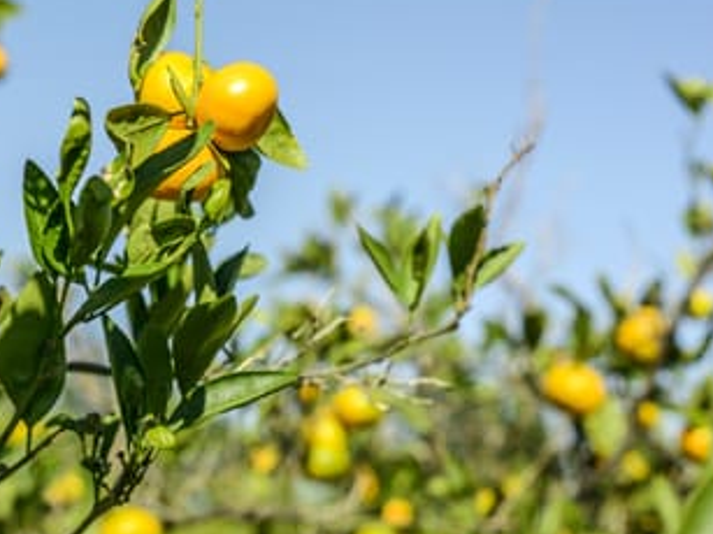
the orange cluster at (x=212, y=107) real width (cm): 8
